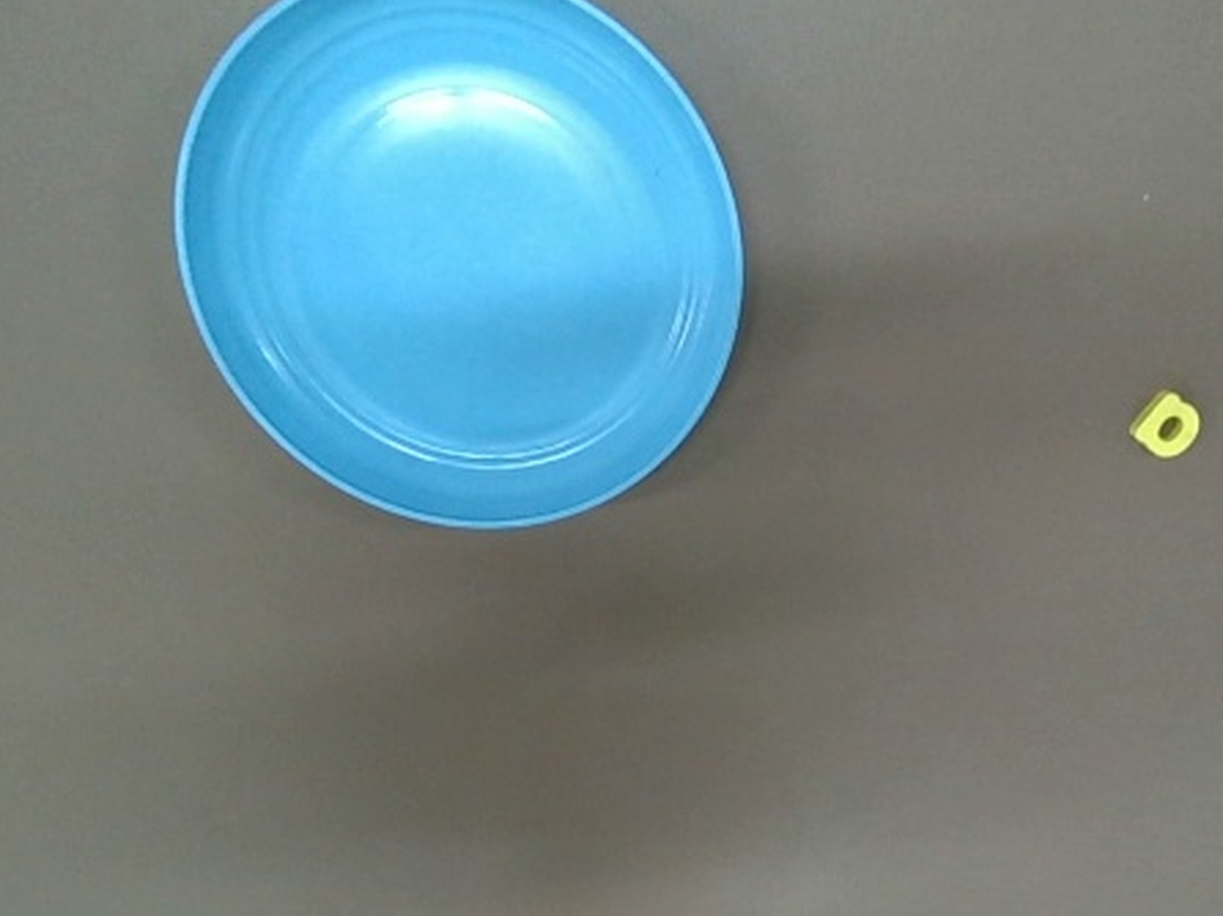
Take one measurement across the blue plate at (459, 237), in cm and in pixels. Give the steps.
True size ≈ 19.4 cm
Opposite edges: (179, 241), (739, 241)
Size in the image = 739 - 179 = 560 px
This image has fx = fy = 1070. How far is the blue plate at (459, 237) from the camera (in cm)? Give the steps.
Depth = focal length · true size / size in the image = 1070 · 19.4 / 560 = 37.1 cm
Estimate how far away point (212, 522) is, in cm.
43.3
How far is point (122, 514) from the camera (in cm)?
42.7
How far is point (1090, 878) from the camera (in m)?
0.57
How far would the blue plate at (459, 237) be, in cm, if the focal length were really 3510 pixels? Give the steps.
Depth = focal length · true size / size in the image = 3510 · 19.4 / 560 = 121.6 cm
